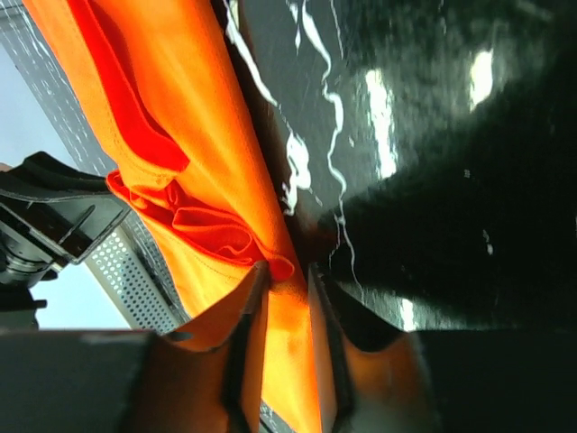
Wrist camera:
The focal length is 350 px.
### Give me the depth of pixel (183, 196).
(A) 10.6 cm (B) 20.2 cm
B

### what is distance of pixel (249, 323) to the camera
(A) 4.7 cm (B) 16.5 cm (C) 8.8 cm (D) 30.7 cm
C

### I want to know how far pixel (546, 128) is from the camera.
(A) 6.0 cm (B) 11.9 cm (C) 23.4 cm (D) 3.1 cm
A

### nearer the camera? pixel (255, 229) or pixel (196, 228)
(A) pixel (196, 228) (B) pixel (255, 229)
B

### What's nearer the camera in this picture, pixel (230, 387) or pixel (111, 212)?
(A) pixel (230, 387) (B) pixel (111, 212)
A

